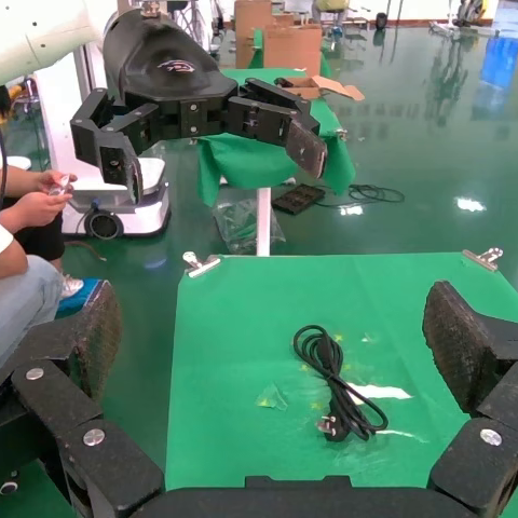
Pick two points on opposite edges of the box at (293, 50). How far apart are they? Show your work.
Actual span: about 29.2 cm
Edges: (264, 50), (321, 50)
Span in pixels = 321 - 264 = 57 px
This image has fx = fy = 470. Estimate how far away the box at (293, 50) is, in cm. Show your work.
Depth = focal length * actual span / span in pixels = 470 * 29.2 / 57 = 240.8 cm
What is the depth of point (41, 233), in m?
1.671
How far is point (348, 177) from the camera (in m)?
1.844
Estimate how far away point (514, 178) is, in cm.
279.0
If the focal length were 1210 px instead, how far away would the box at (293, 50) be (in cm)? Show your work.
Depth = focal length * actual span / span in pixels = 1210 * 29.2 / 57 = 619.9 cm
